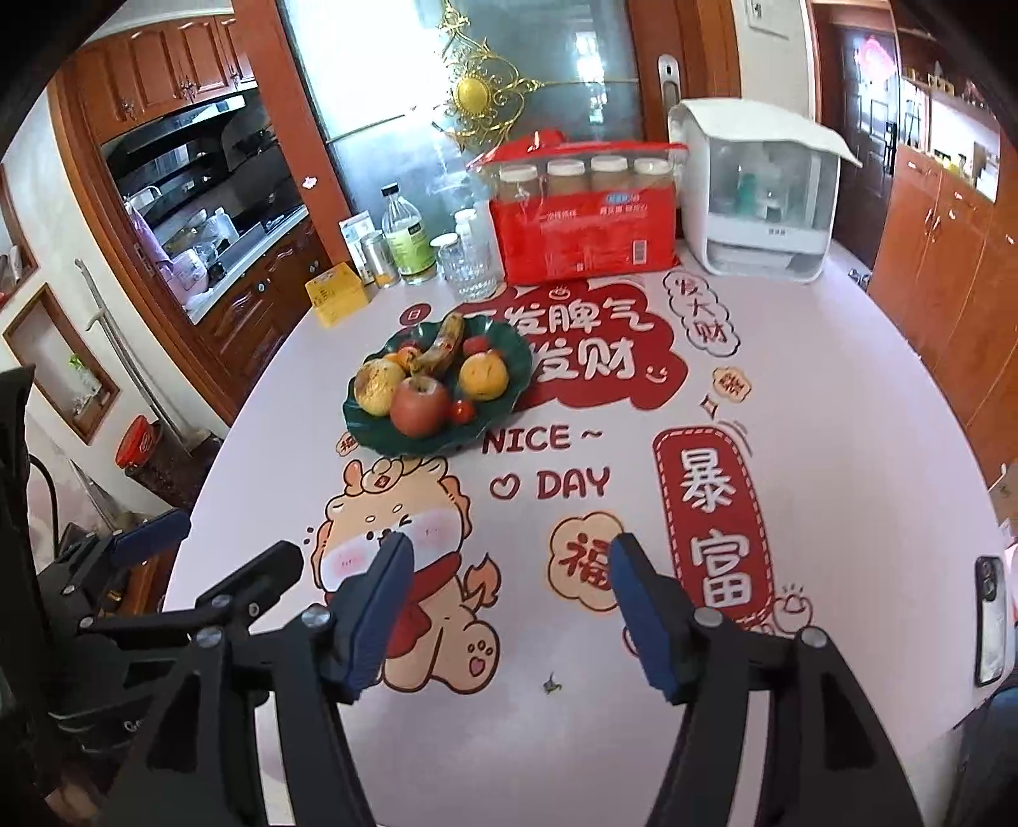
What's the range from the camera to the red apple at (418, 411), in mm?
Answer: 395 mm
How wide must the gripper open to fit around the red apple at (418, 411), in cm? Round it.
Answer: 6 cm
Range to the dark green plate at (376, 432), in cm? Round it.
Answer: 44 cm
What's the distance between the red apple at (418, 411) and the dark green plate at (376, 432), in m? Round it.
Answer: 0.08 m
